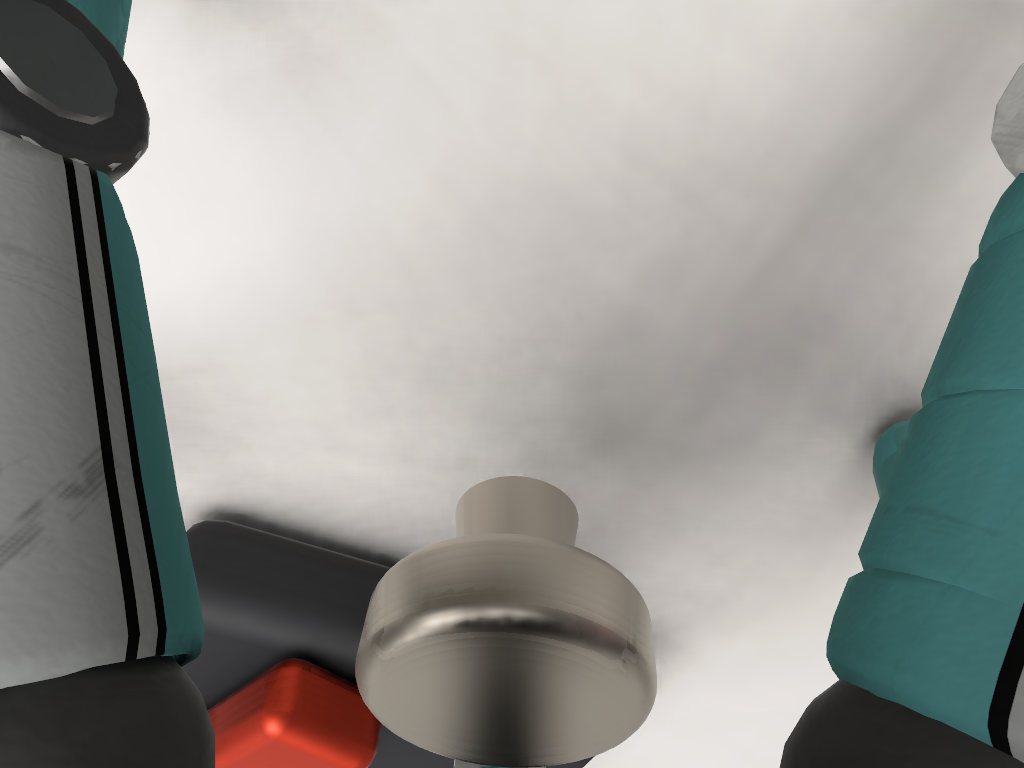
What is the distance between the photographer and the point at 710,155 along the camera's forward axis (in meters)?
0.129

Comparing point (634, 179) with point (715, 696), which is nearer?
point (634, 179)

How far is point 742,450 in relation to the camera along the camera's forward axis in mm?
172

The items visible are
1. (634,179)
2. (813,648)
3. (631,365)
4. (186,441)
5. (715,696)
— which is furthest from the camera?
(715,696)

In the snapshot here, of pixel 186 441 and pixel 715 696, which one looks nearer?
pixel 186 441

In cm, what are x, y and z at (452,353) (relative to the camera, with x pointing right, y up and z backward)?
(-1.3, 0.6, -16.0)

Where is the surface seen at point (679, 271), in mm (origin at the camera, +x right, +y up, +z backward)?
(32, 22, -144)

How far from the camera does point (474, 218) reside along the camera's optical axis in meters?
0.140

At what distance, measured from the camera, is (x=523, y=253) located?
0.471 ft

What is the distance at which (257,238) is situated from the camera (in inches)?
5.71

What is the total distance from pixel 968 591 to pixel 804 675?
214 mm

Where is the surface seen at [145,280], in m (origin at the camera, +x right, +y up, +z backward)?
(-0.074, 0.021, -0.153)

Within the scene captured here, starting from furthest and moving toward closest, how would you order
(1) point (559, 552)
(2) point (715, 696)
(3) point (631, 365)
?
(2) point (715, 696) → (3) point (631, 365) → (1) point (559, 552)

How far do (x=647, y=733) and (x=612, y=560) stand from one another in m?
0.096

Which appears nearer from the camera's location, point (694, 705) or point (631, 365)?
point (631, 365)

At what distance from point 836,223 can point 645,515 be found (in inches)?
3.35

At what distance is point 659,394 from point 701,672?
11.4 cm

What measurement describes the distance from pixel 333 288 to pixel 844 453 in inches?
4.67

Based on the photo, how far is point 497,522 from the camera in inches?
5.23

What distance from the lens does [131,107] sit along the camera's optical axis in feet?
0.205

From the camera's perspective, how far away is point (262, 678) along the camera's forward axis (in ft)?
0.591

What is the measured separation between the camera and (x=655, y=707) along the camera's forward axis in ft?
0.811

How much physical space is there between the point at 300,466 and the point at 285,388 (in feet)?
0.082
